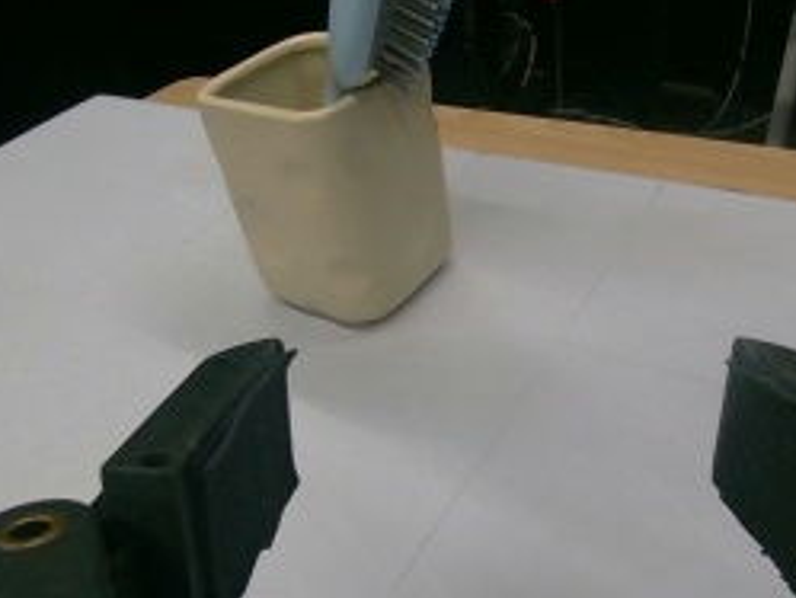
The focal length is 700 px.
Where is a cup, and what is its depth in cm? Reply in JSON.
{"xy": [337, 177], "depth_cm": 27.4}
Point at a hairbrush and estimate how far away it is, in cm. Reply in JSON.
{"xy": [375, 23], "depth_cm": 23.9}
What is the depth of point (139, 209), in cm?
45.4
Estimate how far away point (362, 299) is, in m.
0.316
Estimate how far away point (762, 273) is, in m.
0.328
